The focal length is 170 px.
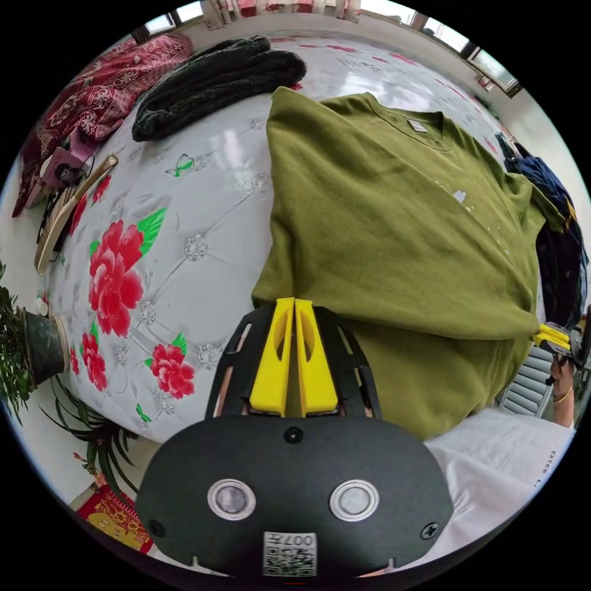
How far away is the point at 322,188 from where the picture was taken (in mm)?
154

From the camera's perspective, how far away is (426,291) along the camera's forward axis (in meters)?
0.165

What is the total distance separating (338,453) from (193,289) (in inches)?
8.01

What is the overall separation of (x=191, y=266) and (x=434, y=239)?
0.991 ft

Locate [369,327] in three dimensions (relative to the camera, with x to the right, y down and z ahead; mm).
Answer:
(80, 29, 183)

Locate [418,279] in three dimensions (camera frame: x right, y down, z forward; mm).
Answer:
(136, -24, 167)

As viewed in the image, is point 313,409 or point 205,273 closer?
point 313,409

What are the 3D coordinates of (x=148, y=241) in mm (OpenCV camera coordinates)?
(-208, -82, 178)

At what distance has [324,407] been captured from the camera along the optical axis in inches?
2.38

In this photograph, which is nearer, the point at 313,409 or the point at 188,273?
the point at 313,409

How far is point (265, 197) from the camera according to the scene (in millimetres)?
180

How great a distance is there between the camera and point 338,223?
0.520 ft

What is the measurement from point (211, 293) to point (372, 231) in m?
0.187

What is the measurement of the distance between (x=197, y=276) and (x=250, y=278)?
0.065m

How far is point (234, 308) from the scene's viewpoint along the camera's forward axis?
18.1cm

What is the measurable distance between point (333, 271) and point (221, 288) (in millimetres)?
123

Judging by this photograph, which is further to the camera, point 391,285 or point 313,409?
point 391,285

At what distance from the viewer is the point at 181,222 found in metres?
0.179

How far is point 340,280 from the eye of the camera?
0.564ft

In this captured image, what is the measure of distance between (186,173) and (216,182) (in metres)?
0.063

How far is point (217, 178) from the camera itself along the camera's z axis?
180 mm
